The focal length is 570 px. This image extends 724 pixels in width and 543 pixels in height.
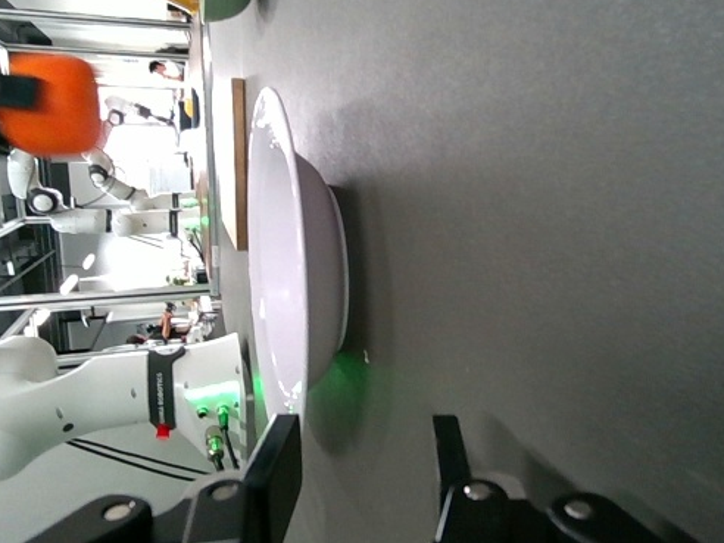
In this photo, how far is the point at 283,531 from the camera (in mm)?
149

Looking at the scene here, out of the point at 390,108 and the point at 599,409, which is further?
the point at 390,108

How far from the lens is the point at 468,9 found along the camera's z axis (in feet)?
0.547

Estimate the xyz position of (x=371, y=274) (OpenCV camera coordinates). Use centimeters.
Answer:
(0.5, 0.1, 26.8)

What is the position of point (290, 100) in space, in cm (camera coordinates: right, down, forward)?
(-5.6, -13.5, 44.8)

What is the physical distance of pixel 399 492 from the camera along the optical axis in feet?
0.809

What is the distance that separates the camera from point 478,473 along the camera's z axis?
177 mm

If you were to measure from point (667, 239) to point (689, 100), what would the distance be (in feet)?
0.081

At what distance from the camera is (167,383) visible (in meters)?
0.868

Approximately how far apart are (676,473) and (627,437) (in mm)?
13

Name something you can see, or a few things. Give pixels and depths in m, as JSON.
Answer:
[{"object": "plate", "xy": [299, 253], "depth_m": 0.246}, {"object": "orange", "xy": [53, 105], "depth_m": 0.393}]

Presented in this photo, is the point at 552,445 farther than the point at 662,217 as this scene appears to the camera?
Yes

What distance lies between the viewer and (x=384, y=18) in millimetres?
236

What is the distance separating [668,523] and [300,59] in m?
0.373

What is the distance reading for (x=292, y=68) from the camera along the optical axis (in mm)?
435

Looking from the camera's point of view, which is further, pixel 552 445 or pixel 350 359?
pixel 350 359

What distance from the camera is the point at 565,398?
13.4 cm

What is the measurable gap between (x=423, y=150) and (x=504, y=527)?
5.30 inches
